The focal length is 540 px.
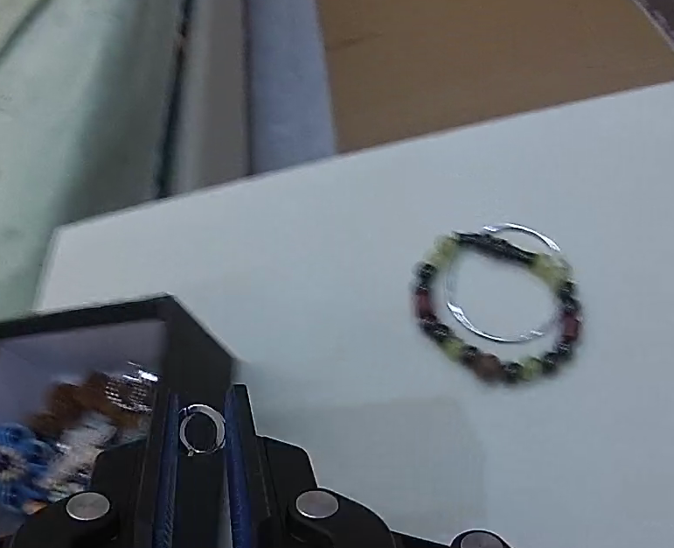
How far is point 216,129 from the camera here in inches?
26.70

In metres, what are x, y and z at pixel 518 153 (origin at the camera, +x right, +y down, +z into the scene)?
(0.087, -0.054, 0.238)

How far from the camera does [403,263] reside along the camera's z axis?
228 mm

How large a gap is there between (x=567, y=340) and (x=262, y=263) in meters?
0.139

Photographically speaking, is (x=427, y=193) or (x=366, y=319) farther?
(x=427, y=193)

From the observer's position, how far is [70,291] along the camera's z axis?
0.896ft

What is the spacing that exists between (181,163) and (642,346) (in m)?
0.517

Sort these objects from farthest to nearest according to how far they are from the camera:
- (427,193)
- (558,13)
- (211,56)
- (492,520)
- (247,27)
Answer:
(247,27)
(558,13)
(211,56)
(427,193)
(492,520)

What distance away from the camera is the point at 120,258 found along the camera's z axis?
275mm

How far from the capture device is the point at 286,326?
0.228 m

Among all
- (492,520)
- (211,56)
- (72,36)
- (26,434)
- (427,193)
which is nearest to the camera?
(492,520)

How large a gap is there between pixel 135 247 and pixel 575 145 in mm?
232

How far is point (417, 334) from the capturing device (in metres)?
0.210

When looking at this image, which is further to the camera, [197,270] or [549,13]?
[549,13]

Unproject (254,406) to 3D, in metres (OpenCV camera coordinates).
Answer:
(-0.032, 0.054, 0.212)

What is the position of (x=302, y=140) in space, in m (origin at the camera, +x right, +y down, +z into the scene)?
(-0.057, -0.237, 0.942)

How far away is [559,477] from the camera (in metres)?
0.168

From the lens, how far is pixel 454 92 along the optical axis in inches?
35.32

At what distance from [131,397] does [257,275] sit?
0.262 ft

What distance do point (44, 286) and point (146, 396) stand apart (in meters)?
0.129

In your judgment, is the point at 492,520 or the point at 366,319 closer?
the point at 492,520

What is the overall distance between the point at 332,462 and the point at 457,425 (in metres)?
0.048

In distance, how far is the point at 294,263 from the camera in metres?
0.243
